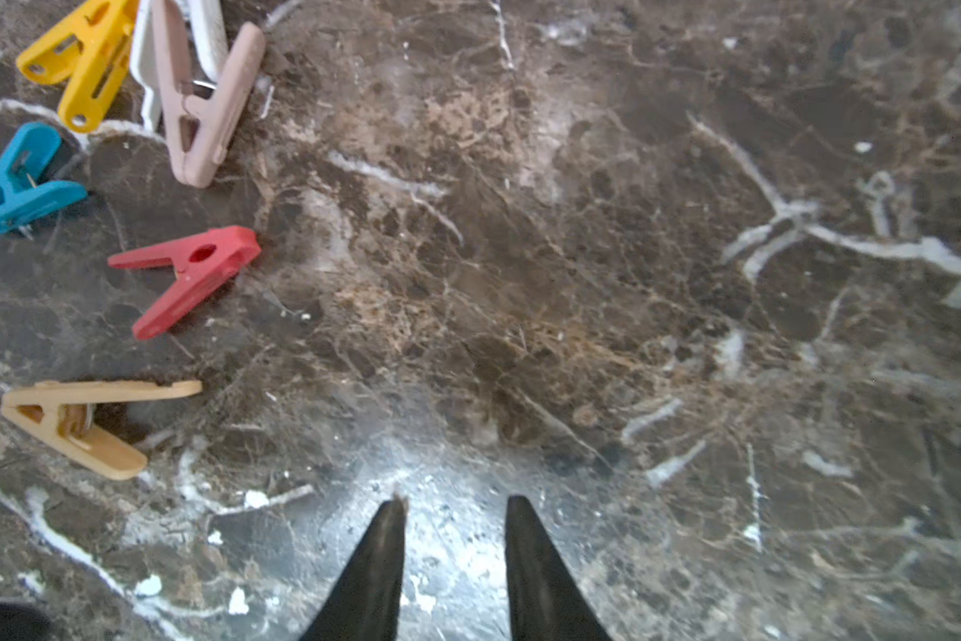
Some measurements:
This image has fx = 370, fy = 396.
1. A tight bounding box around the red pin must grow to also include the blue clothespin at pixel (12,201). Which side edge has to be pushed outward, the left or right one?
Left.
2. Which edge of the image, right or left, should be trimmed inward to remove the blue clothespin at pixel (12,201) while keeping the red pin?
Left.
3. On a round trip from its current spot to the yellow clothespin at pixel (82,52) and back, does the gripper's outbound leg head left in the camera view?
Yes.
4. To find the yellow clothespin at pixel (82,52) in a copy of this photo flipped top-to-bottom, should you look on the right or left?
Left.
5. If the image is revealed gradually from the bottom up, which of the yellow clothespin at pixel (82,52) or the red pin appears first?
The red pin.
